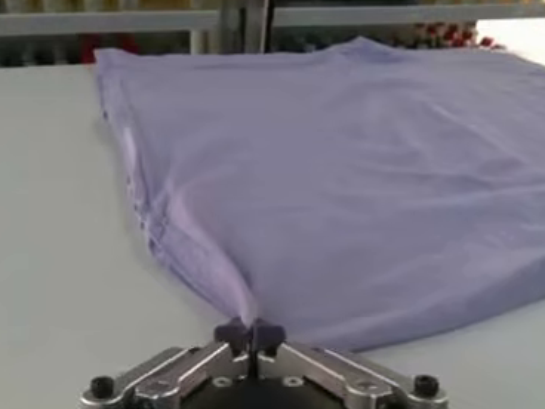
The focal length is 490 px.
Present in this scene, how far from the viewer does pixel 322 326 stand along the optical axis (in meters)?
0.256

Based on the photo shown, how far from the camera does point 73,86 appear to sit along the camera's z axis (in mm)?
452

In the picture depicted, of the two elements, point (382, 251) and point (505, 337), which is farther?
point (382, 251)

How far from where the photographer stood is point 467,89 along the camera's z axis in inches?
21.50

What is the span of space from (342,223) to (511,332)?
0.105 m

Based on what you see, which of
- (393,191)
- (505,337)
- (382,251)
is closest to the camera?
(505,337)

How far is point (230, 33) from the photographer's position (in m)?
1.034

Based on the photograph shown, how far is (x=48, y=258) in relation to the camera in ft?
0.859

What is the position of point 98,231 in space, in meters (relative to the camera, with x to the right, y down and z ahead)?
(-0.106, 0.017, 0.287)

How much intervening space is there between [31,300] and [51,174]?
0.400 feet

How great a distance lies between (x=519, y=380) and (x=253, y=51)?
0.874m

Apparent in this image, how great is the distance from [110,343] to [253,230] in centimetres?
10.7

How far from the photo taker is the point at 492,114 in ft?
1.622

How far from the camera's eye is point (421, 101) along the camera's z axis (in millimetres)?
493

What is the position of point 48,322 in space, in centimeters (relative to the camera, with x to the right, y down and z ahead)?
(-11.0, 5.8, 22.7)

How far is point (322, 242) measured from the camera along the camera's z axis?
29.2 centimetres

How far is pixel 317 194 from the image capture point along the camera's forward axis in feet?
1.064

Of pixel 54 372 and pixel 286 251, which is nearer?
pixel 54 372

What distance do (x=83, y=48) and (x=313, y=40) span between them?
2.003ft

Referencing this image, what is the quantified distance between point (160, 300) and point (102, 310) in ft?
0.097

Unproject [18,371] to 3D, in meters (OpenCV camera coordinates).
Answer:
(-0.112, 0.074, 0.203)

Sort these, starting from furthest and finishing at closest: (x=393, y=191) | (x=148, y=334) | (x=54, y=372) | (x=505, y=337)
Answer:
(x=393, y=191)
(x=505, y=337)
(x=148, y=334)
(x=54, y=372)

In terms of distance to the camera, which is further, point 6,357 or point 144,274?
point 144,274
